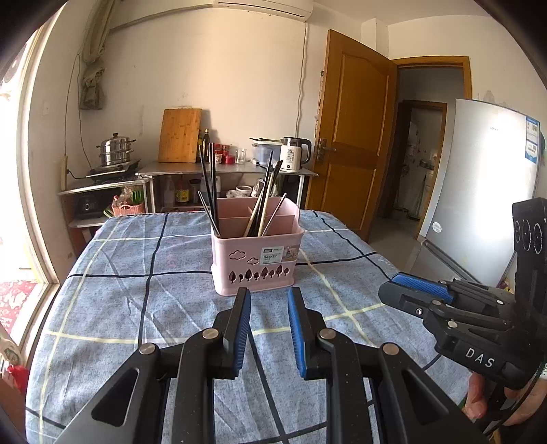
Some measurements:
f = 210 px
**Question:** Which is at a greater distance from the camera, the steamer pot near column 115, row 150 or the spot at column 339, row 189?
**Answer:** the spot at column 339, row 189

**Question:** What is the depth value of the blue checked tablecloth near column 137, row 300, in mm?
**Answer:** 291 mm

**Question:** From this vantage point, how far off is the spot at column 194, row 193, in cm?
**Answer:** 154.5 cm

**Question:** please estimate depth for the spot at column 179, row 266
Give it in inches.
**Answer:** 15.3 in

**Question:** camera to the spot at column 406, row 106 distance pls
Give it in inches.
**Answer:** 87.4 in

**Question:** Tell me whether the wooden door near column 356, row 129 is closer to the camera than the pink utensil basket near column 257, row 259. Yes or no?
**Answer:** no

